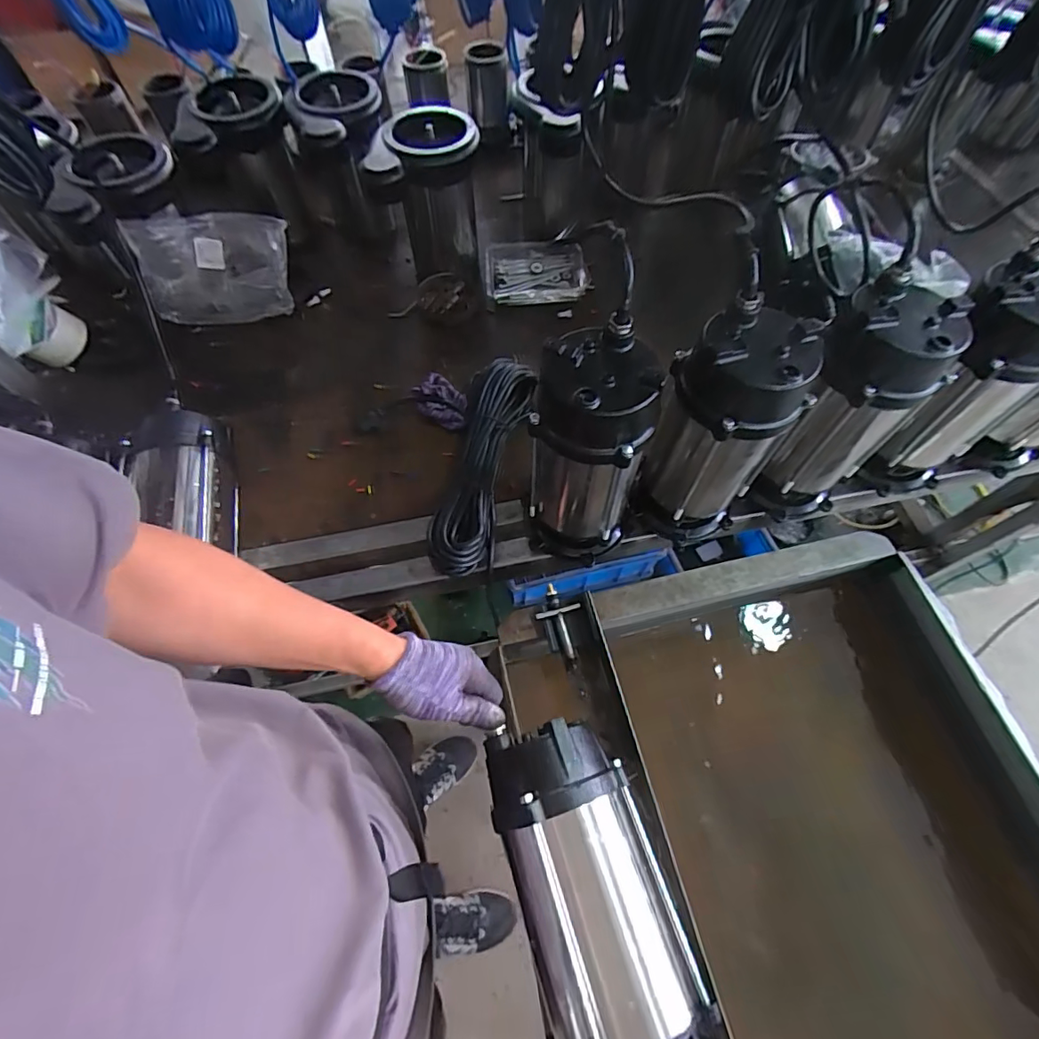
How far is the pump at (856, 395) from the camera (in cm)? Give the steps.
Edges: (923, 288), (790, 517)
Physical span ≈ 31.7 cm
Span in pixels = √((923 - 790)² + (517 - 288)²) = 265 px
Focal length ≈ 510 px
Depth = focal length × physical span / span in pixels = 510 × 31.7 / 265 = 61.0 cm
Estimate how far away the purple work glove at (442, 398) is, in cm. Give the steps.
Edges: (415, 386), (463, 428)
Physical span ≈ 9.9 cm
Span in pixels = √((463 - 415)² + (428 - 386)²) = 64 px
Depth = focal length × physical span / span in pixels = 510 × 9.9 / 64 = 78.9 cm
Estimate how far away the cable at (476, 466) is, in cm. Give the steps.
Edges: (508, 357), (451, 577)
Physical span ≈ 32.5 cm
Span in pixels = √((508 - 451)² + (577 - 357)²) = 227 px
Depth = focal length × physical span / span in pixels = 510 × 32.5 / 227 = 73.0 cm
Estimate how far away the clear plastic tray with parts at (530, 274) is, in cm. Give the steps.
Edges: (484, 276), (586, 270)
Physical span ≈ 19.1 cm
Span in pixels = √((586 - 484)² + (276 - 270)²) = 102 px
Depth = focal length × physical span / span in pixels = 510 × 19.1 / 102 = 95.5 cm
